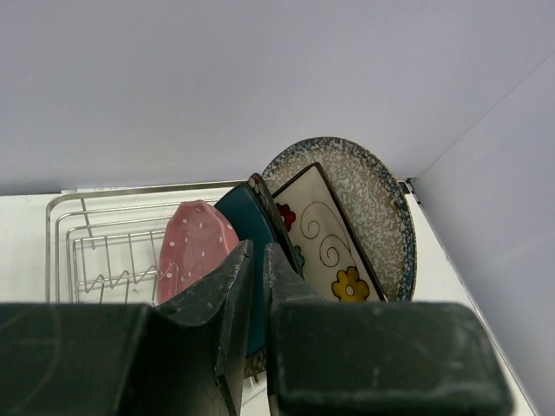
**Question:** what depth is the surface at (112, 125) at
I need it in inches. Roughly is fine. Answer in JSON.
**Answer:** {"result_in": 17}

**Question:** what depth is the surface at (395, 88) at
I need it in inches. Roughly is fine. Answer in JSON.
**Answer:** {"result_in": 20}

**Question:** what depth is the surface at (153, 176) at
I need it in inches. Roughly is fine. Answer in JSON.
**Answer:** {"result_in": 22}

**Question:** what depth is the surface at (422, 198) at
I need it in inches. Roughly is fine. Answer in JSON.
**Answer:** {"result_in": 31}

